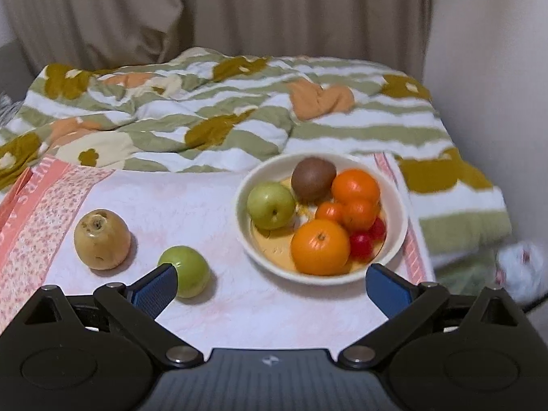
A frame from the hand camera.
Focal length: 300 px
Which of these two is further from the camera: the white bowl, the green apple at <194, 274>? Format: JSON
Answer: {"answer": "white bowl"}
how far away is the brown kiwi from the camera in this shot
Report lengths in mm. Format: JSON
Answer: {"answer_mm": 359}
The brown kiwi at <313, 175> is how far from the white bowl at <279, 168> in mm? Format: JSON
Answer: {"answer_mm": 54}
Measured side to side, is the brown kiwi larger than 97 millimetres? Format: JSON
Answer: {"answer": false}
